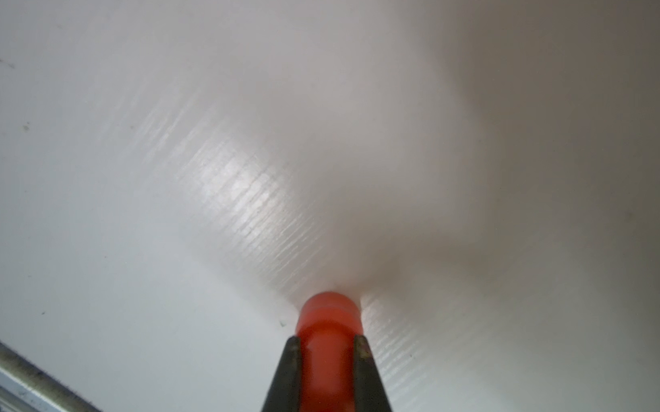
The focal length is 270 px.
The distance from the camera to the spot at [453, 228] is 0.098 metres.
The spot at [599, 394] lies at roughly 0.121 metres from the camera.
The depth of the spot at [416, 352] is 0.114 metres.
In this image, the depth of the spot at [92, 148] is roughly 0.087 metres.
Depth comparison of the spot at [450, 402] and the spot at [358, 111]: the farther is the spot at [450, 402].
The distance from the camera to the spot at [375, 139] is 0.088 metres.
